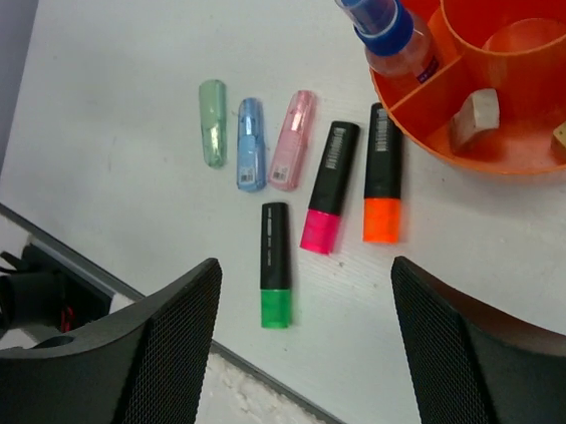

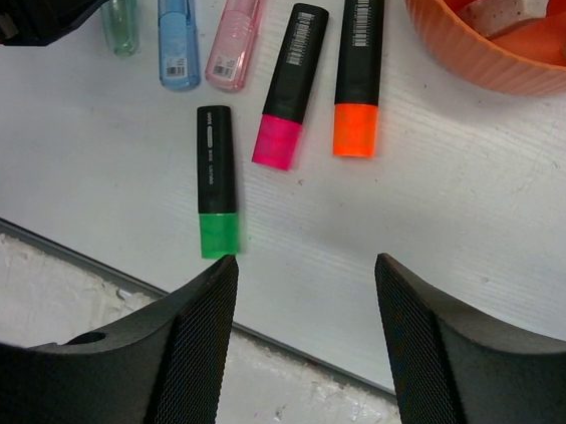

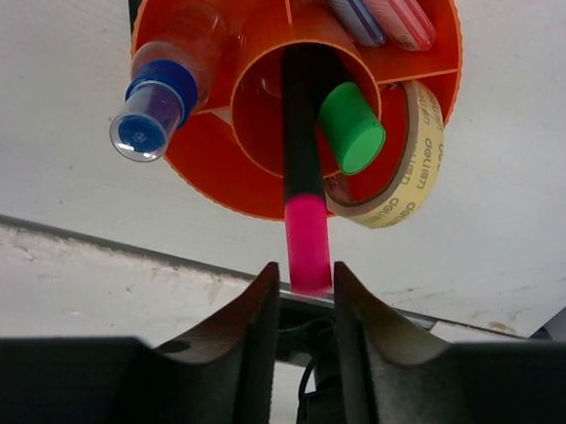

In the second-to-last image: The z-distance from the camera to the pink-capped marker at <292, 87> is 0.25 m.
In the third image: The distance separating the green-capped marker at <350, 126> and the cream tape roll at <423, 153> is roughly 0.04 m.
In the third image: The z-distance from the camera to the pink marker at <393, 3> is 0.17 m.
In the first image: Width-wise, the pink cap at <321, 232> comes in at 0.03 m.
